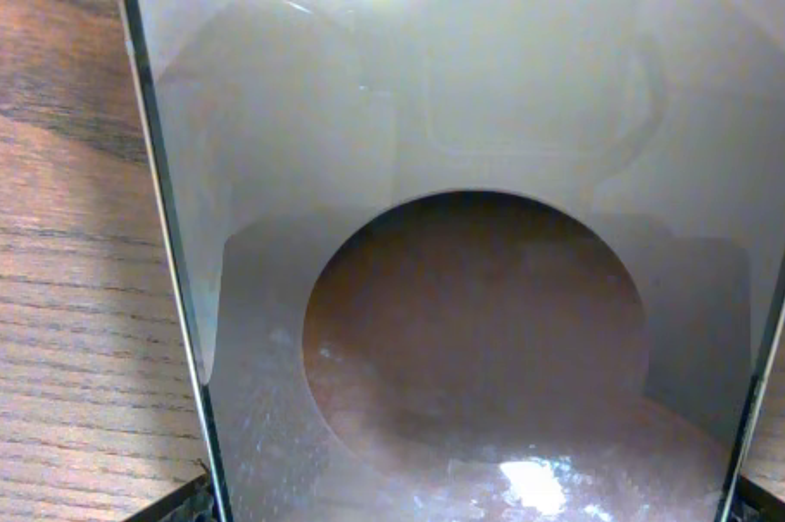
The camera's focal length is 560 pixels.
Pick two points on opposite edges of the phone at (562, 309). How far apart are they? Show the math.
Real size ~ 8.7 cm
Opposite edges: (180, 309), (784, 309)
Size in the image = 784 - 180 = 604 px
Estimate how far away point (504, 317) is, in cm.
7.9
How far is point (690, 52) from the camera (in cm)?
6.6
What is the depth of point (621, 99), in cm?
6.8
